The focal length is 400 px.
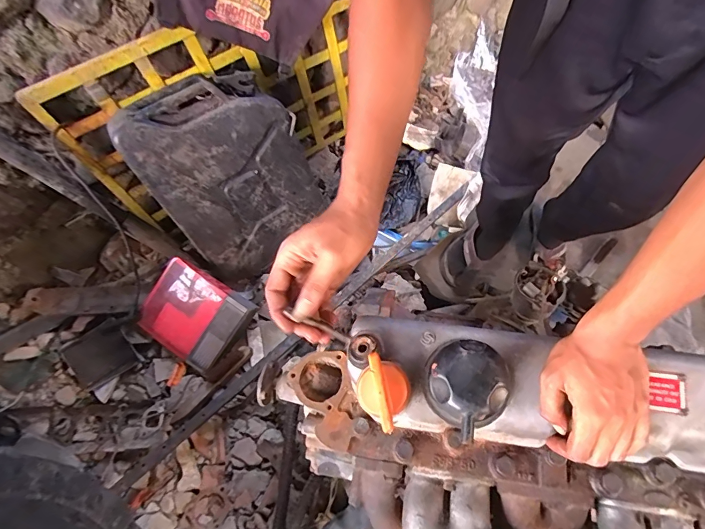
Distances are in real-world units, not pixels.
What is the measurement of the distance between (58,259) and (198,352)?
0.460m

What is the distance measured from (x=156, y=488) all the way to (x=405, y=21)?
3.417 feet

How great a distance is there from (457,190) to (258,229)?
22.62 inches

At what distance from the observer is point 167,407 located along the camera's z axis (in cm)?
97.9

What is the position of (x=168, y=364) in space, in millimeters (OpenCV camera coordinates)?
(-460, 253, 1057)

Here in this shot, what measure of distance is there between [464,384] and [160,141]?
2.501 ft

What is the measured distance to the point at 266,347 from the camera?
1060 millimetres

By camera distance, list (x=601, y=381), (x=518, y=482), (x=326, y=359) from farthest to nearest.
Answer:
1. (x=326, y=359)
2. (x=518, y=482)
3. (x=601, y=381)

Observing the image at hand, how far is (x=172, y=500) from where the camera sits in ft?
3.043

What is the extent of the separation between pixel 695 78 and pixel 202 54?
2.853ft

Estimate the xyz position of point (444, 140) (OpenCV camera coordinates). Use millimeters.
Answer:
(310, -413, 1301)

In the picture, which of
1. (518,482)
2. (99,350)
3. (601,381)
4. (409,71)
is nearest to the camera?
(601,381)

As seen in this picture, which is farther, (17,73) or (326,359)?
(17,73)

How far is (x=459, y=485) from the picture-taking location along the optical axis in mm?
451

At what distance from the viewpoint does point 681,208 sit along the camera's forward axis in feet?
0.824

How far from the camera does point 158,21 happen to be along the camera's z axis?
79.4 cm

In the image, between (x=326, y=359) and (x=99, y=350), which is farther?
(x=99, y=350)

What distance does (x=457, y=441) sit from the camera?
439 mm

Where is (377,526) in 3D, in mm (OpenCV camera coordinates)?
(32, 316, 481)

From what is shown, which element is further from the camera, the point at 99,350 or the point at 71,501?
the point at 99,350

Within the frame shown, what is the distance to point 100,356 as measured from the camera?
3.314 feet

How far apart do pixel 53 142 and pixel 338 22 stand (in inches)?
27.58

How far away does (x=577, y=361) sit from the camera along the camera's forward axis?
0.347 meters
